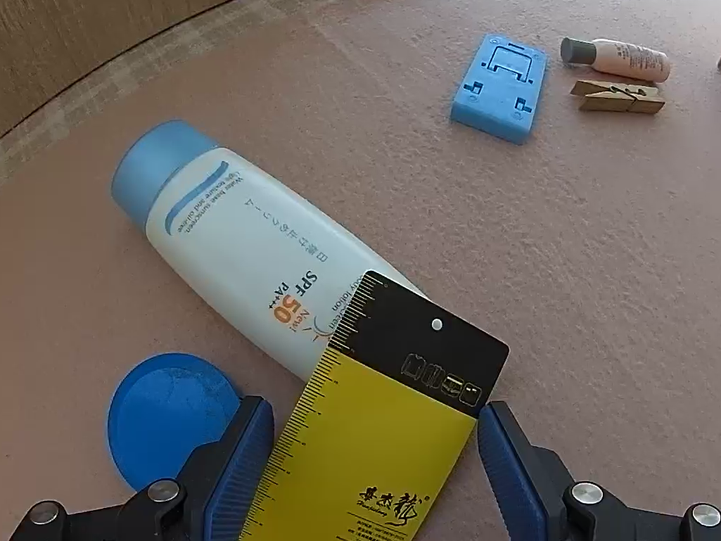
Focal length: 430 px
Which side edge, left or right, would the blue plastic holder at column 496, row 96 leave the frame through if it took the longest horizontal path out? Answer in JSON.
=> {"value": "left"}
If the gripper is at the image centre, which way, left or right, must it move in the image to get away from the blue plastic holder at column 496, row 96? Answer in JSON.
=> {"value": "left"}
